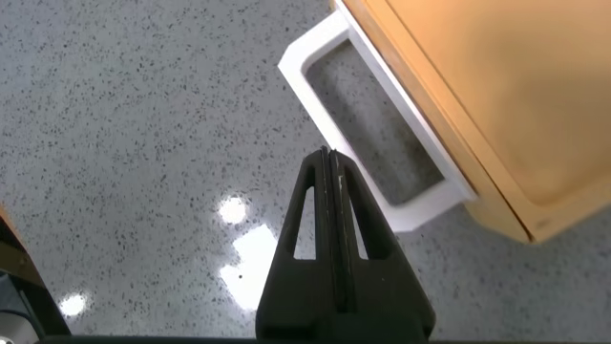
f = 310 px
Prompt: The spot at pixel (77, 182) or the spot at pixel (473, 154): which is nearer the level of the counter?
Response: the spot at pixel (77, 182)

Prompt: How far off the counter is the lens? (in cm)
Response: about 24.5 cm

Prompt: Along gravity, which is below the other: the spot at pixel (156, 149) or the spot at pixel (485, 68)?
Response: the spot at pixel (156, 149)

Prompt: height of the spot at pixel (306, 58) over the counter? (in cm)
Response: about 4.2 cm

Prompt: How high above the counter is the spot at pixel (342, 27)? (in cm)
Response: about 4.4 cm

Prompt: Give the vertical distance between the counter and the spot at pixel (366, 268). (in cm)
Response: about 17.1 cm

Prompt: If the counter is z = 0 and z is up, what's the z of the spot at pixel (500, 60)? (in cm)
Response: about 7.4 cm

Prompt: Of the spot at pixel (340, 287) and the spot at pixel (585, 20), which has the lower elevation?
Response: the spot at pixel (585, 20)

